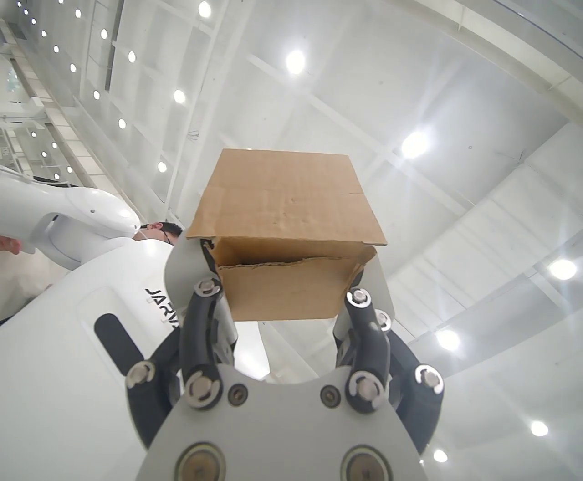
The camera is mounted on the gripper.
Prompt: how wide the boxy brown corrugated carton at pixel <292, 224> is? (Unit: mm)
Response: 87

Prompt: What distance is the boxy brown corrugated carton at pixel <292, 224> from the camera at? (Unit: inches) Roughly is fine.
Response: 4

